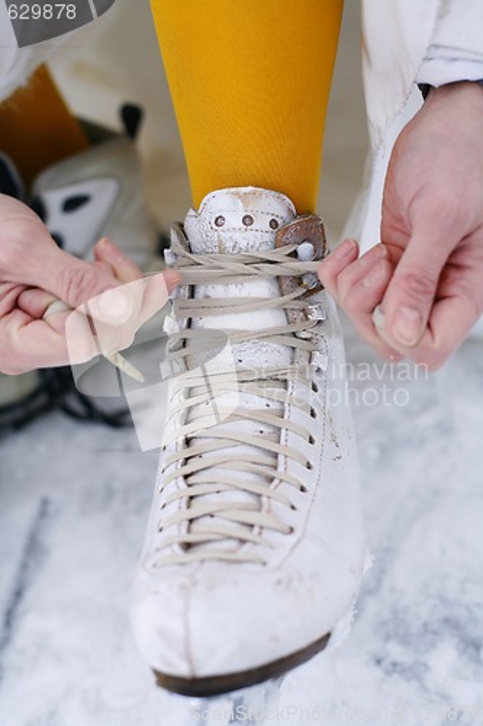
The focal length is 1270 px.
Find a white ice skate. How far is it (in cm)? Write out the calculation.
Pixel: (250, 458)
Endpoints: (232, 688), (263, 192)
Size in pixels = sqrt((263 - 232)^2 + (688 - 192)^2) = 497 px
True size: about 24.0 cm
Distance = focal length * true size / size in pixels = 1270 * 24.0 / 497 = 61.3 cm
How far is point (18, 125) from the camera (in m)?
0.863
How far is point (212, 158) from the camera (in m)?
0.666
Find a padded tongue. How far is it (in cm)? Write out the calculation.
Pixel: (237, 237)
Endpoints: (234, 548), (245, 188)
Size in pixels = sqrt((245 - 234)^2 + (548 - 188)^2) = 360 px
True size: about 18.3 cm
Distance = focal length * true size / size in pixels = 1270 * 18.3 / 360 = 64.6 cm
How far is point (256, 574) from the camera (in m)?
0.557
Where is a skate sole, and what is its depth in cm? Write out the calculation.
Pixel: (240, 675)
Endpoints: (161, 687), (327, 643)
Size in pixels = sqrt((327 - 161)^2 + (687 - 643)^2) = 172 px
True size: about 7.4 cm
Distance = focal length * true size / size in pixels = 1270 * 7.4 / 172 = 54.6 cm
